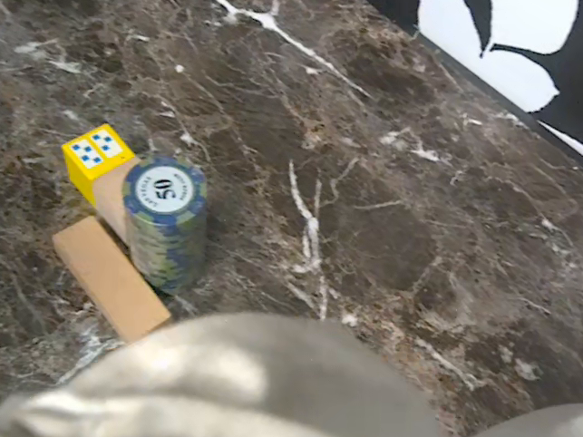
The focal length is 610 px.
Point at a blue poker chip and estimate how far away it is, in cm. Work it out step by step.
Position in the image: (167, 188)
Opposite edges: (163, 157), (166, 290)
Size in the image = sqrt((166 - 163)**2 + (290 - 157)**2) = 133 px
Physical size ~ 6.7 cm
Distance from the camera = focal length * physical size / size in the image = 610 * 6.7 / 133 = 30.7 cm
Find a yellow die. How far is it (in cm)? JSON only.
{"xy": [94, 153], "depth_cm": 34.2}
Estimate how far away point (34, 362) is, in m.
0.307
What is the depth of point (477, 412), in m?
0.343
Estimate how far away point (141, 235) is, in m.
0.294
